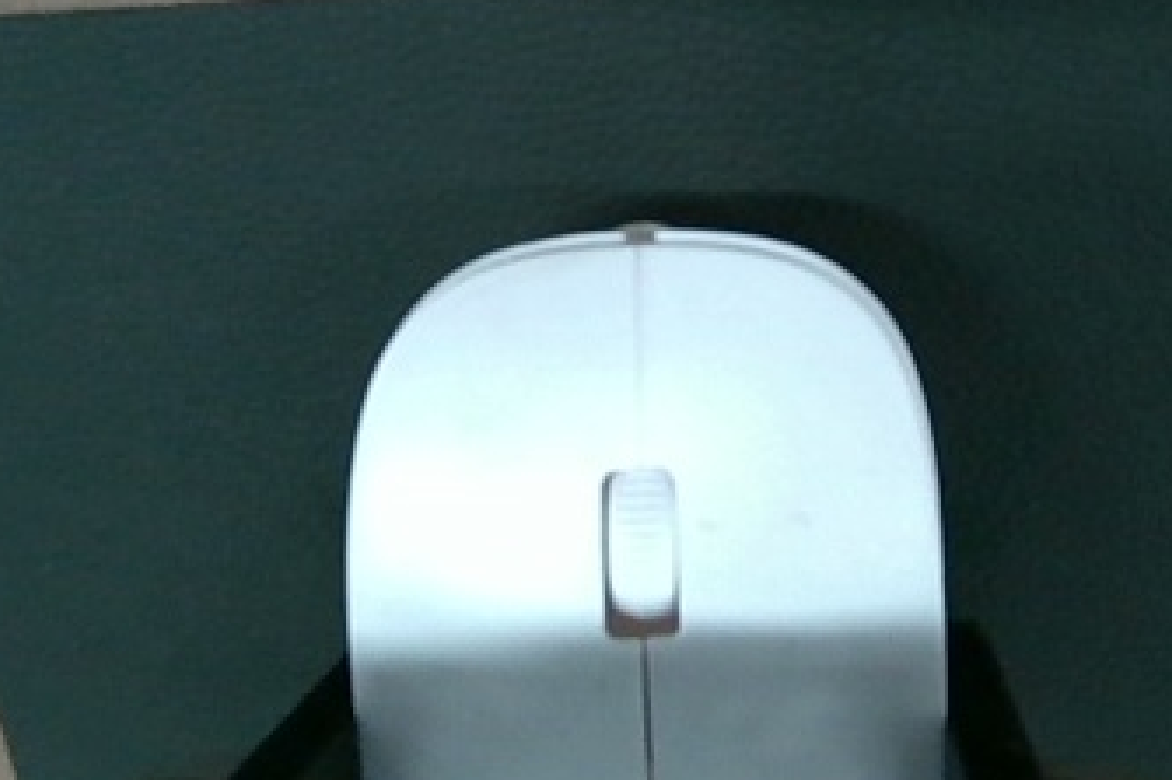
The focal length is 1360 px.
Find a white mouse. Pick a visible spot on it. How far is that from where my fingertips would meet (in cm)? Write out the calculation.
Where the fingertips would meet: pixel (671, 730), depth ~ 16.4 cm
White mouse: pixel (648, 606), depth ~ 12.3 cm
Ahead = object depth - fingertip depth = 12.3 - 16.4 = -4.1 cm
Right of the fingertips ~ 0.1 cm
Down from the fingertips ~ -2.7 cm
Total distance = sqrt(ahead**2 + right**2 + down**2) = sqrt((-4.1)**2 + 0.1**2 + (-2.7)**2) = 4.9 cm
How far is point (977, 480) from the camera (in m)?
0.161
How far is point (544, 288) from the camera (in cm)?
12.6
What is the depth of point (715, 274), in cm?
12.7
